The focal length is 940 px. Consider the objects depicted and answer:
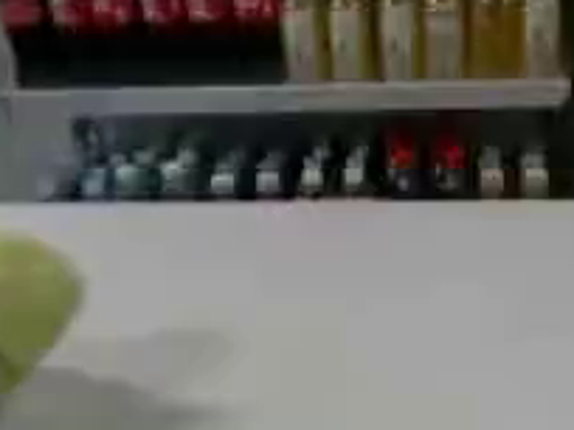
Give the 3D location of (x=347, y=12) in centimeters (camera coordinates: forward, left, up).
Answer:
(143.4, -9.6, 30.1)

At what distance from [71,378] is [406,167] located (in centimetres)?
102.3

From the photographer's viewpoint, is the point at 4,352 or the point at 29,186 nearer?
the point at 4,352

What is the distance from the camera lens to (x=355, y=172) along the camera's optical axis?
1516 millimetres

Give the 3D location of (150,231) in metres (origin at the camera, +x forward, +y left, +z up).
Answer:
(0.737, 0.100, -0.014)

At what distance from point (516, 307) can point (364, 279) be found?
0.107m

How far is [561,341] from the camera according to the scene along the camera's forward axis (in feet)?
1.669

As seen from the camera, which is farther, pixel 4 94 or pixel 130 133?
pixel 130 133

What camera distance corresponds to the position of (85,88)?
4.960ft

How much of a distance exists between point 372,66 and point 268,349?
0.979 meters

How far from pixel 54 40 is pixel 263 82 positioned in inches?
13.23

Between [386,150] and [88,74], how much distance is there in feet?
1.582

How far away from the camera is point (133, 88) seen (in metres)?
1.491

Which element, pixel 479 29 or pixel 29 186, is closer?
pixel 479 29

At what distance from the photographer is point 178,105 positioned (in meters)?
1.488

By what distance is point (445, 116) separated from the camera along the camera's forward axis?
5.220 ft

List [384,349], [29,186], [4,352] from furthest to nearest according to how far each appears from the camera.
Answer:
[29,186] > [384,349] > [4,352]

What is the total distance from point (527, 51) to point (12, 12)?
30.91 inches

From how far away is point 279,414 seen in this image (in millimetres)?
467

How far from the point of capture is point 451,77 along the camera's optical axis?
1.426 metres

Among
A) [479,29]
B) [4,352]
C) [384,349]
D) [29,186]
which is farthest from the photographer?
[29,186]

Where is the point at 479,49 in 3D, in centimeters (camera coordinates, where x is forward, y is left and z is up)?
(141.6, -29.5, 25.2)

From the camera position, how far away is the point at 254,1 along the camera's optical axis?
1.461 meters
